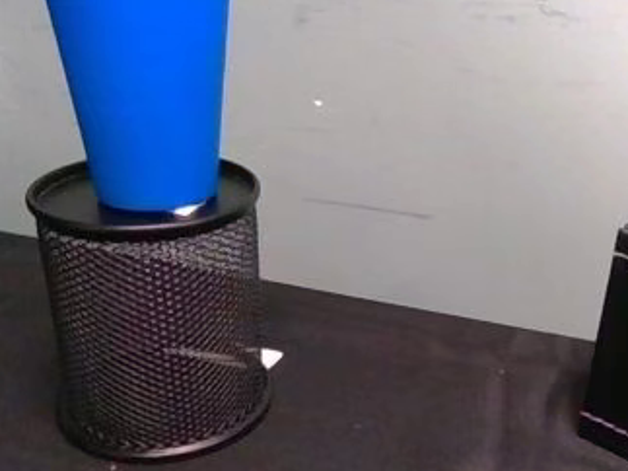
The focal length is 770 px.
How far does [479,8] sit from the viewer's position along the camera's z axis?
610 mm

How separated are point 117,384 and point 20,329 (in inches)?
5.10

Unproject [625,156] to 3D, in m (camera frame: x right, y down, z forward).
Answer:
(0.251, -0.064, 0.602)

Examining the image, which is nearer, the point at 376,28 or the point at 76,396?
the point at 76,396

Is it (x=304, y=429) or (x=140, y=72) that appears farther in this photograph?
(x=304, y=429)

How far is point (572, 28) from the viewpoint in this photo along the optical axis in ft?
1.917

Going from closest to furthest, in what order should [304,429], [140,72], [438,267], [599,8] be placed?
[140,72], [304,429], [599,8], [438,267]

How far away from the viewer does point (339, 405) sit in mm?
335

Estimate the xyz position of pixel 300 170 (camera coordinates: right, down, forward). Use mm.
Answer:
(-11, -60, 729)

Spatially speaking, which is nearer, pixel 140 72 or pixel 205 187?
pixel 140 72

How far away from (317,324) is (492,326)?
0.094 metres

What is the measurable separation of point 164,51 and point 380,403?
174 mm

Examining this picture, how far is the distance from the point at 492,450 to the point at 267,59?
0.479 metres

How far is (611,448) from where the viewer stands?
0.993ft

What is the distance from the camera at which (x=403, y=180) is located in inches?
27.12

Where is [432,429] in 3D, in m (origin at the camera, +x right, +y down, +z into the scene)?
(0.051, 0.083, 0.320)

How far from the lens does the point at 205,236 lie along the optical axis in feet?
0.892

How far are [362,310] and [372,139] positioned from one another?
11.67 inches

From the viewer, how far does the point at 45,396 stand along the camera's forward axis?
34.2 centimetres

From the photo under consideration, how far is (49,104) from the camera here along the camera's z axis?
2.691ft

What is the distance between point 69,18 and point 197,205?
0.243ft

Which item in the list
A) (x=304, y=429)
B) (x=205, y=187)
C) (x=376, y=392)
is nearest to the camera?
(x=205, y=187)

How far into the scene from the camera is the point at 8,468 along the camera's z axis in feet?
0.973
